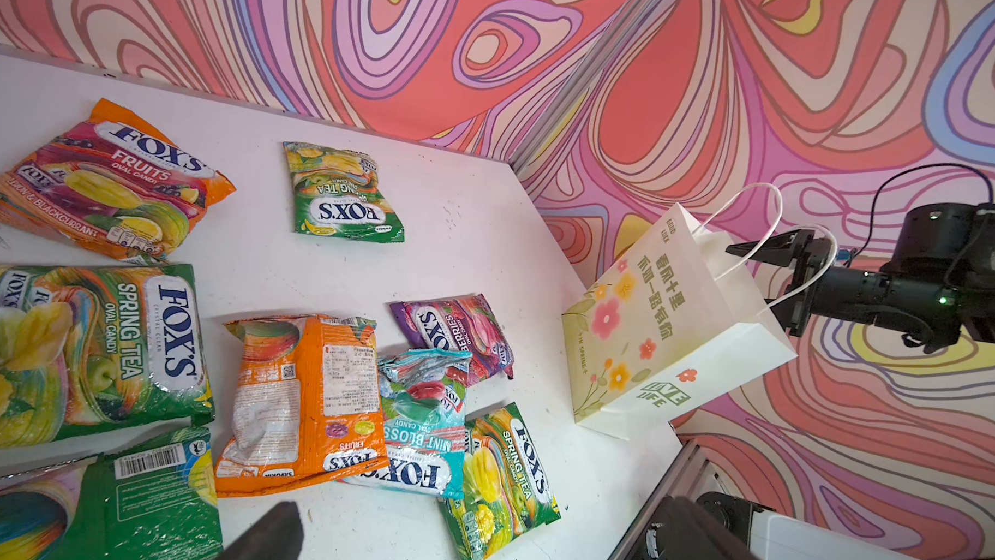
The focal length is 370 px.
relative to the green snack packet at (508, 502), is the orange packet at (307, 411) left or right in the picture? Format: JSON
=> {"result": "left"}
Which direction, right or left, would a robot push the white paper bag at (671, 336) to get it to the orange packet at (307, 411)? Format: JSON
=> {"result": "left"}
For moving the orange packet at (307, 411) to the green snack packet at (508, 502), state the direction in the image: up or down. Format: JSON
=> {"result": "down"}
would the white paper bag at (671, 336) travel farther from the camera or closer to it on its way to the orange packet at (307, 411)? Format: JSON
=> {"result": "closer"}
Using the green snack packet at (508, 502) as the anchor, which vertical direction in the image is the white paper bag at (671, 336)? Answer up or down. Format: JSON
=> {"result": "up"}
